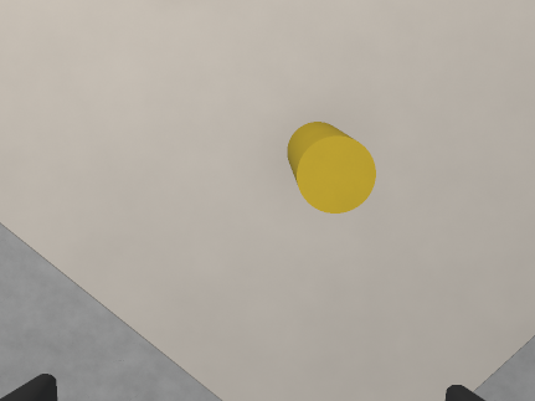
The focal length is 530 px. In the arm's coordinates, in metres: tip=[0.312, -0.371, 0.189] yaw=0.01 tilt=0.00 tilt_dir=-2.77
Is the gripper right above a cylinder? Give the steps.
Cylinder: pixel (330, 168)
Spot straight below the gripper: (254, 186)
Offset right in the picture ≈ 0.038 m
Offset up in the picture ≈ 0.028 m
Picture right, in the arm's axes = (cos(yaw), sin(yaw)) = (cos(0.01), sin(0.01)) = (1.000, 0.010)
Picture up, in the arm's axes = (-sin(yaw), cos(yaw)) = (-0.010, 1.000)
Move = offset right · picture right + offset up · picture up = 0.038 · (1.000, 0.010) + 0.028 · (-0.010, 1.000) = (0.038, 0.028) m
New position = tip + move = (0.312, -0.371) + (0.038, 0.028) = (0.350, -0.343) m
Length of the move = √(0.038² + 0.028²) = 0.047 m
Lined up (within 0.02 m)? 0.047 ≥ 0.02, so no
